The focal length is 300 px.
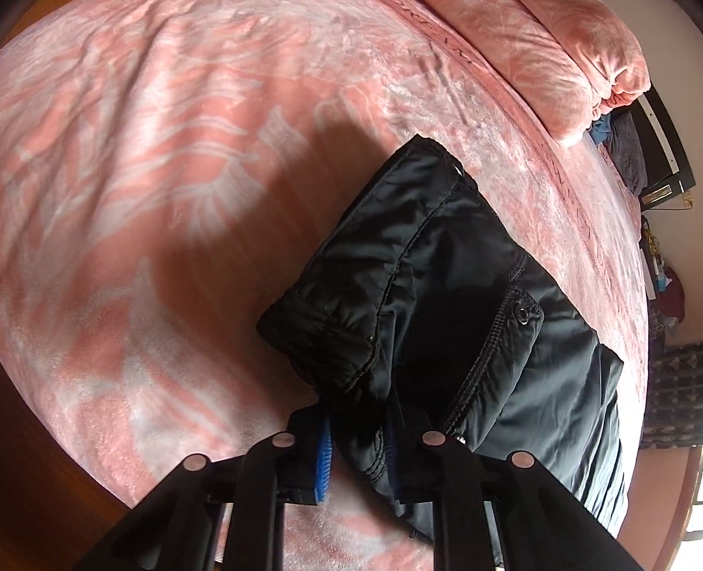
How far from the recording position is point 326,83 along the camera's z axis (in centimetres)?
18.6

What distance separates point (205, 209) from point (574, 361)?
0.255 meters

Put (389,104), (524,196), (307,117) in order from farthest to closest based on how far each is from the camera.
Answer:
(524,196) → (389,104) → (307,117)

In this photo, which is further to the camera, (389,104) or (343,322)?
(389,104)

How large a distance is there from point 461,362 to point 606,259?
560 mm

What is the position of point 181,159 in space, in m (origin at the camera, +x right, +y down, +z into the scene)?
(-0.091, -0.069, 0.129)

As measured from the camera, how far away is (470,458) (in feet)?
0.202

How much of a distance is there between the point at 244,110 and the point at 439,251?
0.472 ft

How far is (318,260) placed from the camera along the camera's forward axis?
0.118 meters

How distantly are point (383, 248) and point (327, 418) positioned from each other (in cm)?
7.2

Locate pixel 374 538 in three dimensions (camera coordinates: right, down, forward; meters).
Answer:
(0.011, 0.132, 0.112)

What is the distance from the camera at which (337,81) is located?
19.2 cm

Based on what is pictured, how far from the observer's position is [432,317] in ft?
0.438

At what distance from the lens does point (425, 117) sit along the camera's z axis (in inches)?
9.11

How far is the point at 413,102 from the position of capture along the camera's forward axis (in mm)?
232

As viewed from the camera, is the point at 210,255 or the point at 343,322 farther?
the point at 210,255

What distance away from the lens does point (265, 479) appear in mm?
57

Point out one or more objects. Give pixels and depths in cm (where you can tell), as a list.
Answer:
- dark curtain [687, 388]
- rolled pink quilt [572, 49]
- snap button [524, 316]: 14.0 cm
- pink patterned bed cover [156, 182]: 12.1 cm
- black pants [433, 288]: 13.7 cm
